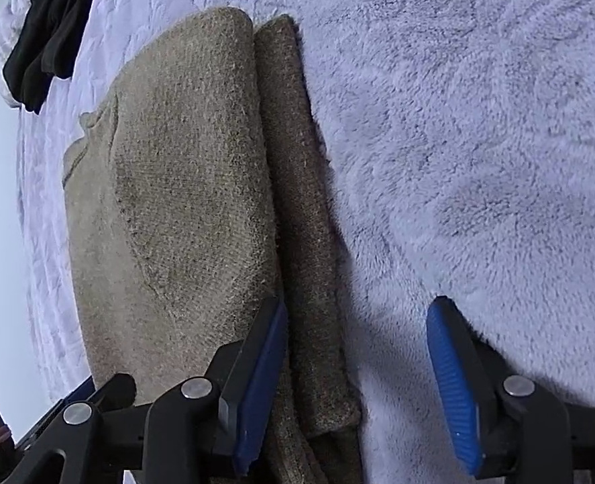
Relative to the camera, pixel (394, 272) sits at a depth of 4.5 in.
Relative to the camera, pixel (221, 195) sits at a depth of 5.2 in.
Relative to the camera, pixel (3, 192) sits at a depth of 60.3 in.
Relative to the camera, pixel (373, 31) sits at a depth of 4.4 in.
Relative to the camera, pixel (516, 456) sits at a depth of 2.3 in.
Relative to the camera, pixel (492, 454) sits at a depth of 2.4 in.
